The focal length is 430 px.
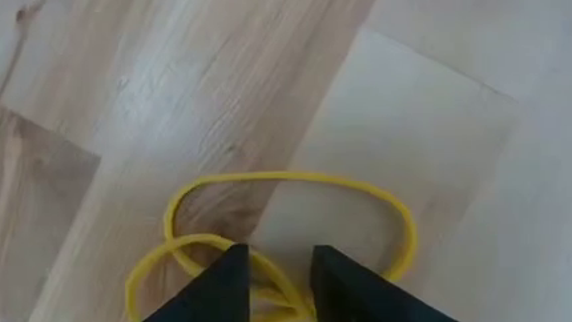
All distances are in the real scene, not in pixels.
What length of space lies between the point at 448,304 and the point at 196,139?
2.86 inches

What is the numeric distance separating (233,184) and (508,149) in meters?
0.06

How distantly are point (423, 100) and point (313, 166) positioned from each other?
29 mm

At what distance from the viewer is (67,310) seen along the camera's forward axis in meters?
0.10

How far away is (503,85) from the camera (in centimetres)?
10.4

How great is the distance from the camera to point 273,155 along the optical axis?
10.4 centimetres

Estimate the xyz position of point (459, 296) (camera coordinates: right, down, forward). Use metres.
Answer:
(0.041, 0.032, 0.105)

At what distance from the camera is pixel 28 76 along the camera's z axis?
10.3cm

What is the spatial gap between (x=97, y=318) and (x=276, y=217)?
53 mm

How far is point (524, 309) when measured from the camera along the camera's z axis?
0.10 metres

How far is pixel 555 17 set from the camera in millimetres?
103

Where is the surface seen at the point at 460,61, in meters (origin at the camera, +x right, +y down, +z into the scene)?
(0.039, -0.022, 0.104)

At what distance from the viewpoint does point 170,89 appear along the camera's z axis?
0.10m

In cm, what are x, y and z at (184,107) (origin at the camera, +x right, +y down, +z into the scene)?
(-2.5, -1.3, 10.3)

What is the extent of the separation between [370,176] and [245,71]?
0.04 metres

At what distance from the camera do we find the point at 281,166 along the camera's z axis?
0.10 m

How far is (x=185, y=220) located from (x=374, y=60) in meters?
0.06

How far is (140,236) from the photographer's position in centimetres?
10.4
